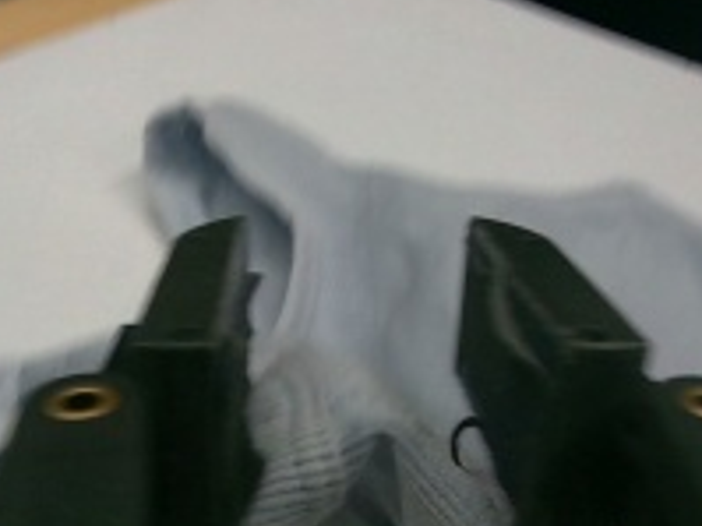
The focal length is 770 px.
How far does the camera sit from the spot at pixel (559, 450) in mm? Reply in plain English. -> That's 78 mm.
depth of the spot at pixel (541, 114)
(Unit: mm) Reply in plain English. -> The spot at pixel (541, 114) sits about 399 mm away.
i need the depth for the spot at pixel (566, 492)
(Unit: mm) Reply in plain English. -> Around 79 mm.
